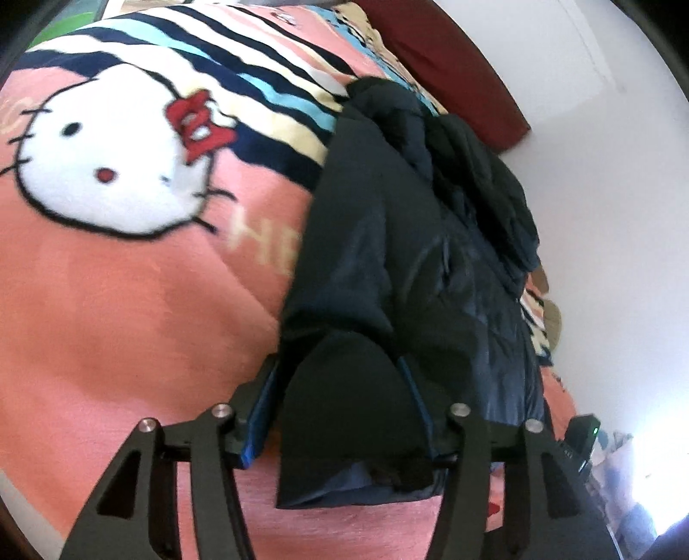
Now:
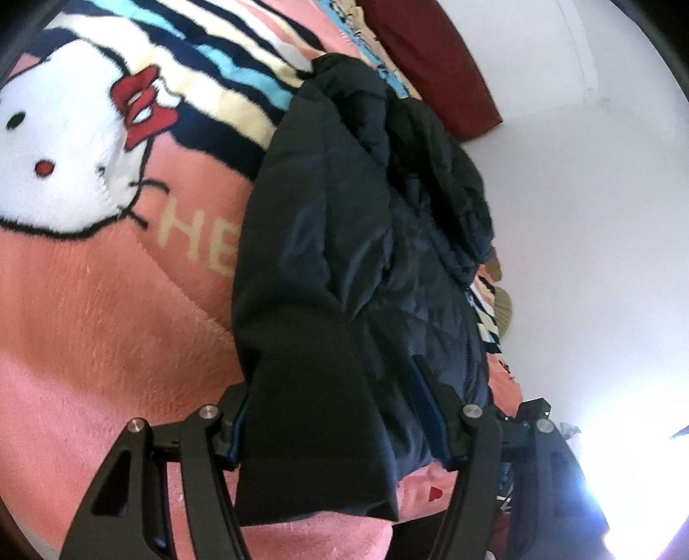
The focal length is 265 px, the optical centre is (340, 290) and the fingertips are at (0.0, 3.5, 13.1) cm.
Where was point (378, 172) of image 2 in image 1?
[425, 186]
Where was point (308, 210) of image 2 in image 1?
[366, 220]
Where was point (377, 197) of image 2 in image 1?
[428, 209]
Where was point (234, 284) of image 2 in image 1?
[291, 287]
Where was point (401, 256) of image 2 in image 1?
[458, 262]
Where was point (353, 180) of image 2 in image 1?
[404, 193]
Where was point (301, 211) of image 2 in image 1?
[360, 221]
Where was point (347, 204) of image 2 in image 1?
[401, 215]
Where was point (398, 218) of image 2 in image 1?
[450, 228]
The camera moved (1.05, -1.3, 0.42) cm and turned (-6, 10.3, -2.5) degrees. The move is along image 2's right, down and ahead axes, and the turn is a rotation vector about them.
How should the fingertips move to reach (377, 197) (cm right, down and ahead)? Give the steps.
In image 1: (428, 209)
Lens distortion: too large to triangulate
Depth ≈ 21.5 cm
Right of the camera ≈ 3.2 cm
Down from the camera ≈ -7.9 cm
Offset = (right, down, depth) − fingertips = (3.2, -7.9, 21.5) − (0.0, 3.5, 13.1) = (3.2, -11.4, 8.4) cm
Between the fingers? no
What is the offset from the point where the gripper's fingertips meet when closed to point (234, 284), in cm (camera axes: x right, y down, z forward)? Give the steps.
In image 1: (291, 287)
Lens distortion: small
With the camera's turn undone = (291, 287) rotated by (6, -10.3, 2.5) degrees = (240, 255)
Parallax in y = 255 − 284 = -29 px
Pixels from centre = 255 − 290 = -35 px
Depth = (focal length × move down − pixels from centre × move ahead) ÷ parallax = (265 × (-1.3) − (-35) × 0.42) ÷ (-29) = (-344.5 − (-14.7)) ÷ (-29) = -329.8 ÷ (-29) = 11.4 cm
Right of the camera ≈ -4.8 cm
Down from the camera ≈ -0.3 cm
Offset = (right, down, depth) − fingertips = (-4.8, -0.3, 11.4) − (0.0, 3.5, 13.1) = (-4.8, -3.8, -1.7) cm
Between the fingers? no
